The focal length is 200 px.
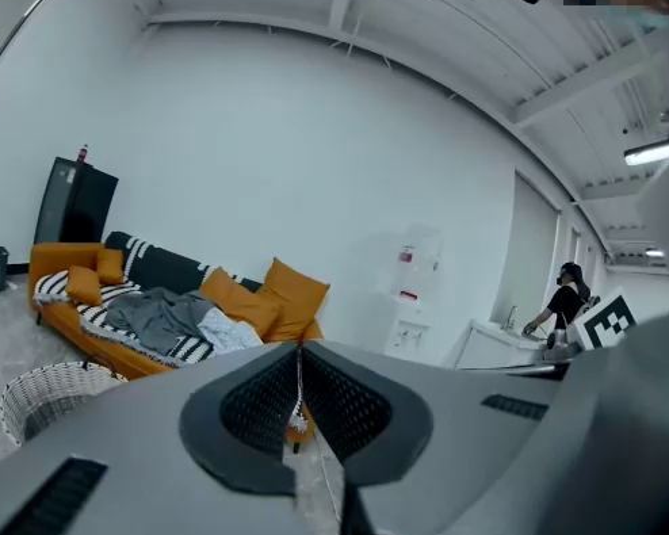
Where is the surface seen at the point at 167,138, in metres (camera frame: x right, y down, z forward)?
(-1.205, -0.938, 1.010)

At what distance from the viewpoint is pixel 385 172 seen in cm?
139.4

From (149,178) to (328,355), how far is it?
1740 mm

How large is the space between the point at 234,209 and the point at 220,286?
522 millimetres

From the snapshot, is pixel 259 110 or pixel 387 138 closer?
pixel 259 110

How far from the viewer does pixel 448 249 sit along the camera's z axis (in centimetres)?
158.1

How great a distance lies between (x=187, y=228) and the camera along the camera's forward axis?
1137 mm

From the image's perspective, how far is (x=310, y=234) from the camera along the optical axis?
1.324 metres

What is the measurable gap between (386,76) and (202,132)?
1.591 meters

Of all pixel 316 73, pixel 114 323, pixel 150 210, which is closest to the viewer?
pixel 114 323

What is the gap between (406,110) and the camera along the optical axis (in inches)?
54.71

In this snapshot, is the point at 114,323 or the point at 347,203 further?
the point at 347,203

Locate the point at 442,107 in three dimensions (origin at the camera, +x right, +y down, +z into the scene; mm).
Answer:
(1035, -1387, 1463)

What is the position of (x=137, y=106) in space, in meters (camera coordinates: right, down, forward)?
(-1.577, -1.313, 0.882)

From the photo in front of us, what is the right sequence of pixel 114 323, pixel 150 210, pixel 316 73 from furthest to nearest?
pixel 316 73 > pixel 150 210 > pixel 114 323

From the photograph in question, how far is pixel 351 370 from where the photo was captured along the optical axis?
8.4 cm

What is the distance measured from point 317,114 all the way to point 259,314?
1.404 m

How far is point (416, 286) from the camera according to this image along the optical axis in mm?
1260

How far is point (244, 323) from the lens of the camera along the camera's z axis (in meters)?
0.878

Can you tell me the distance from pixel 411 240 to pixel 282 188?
0.907 meters

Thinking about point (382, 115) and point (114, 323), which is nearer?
point (114, 323)

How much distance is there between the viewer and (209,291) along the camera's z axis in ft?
3.313

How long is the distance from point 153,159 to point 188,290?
1030 mm
